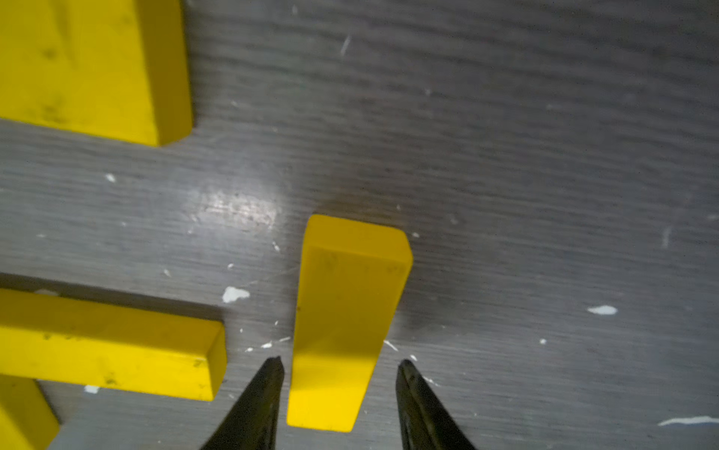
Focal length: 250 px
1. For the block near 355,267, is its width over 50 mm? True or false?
false
